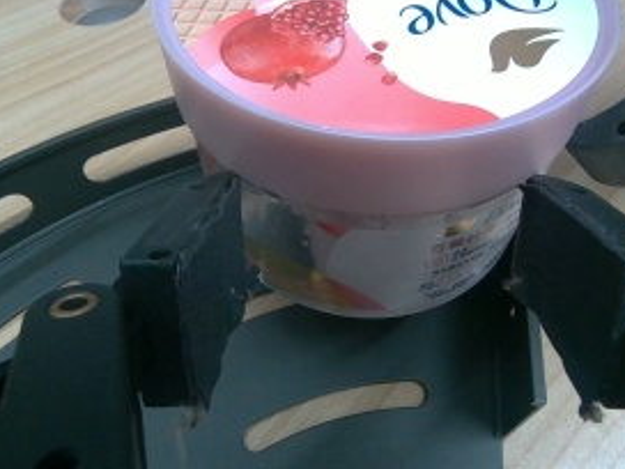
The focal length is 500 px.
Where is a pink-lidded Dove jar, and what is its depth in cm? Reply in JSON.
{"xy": [389, 90], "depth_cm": 7.5}
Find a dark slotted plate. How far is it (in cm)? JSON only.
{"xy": [332, 401], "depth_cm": 15.4}
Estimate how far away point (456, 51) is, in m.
0.081
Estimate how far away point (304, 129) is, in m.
0.070
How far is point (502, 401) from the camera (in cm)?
15.2
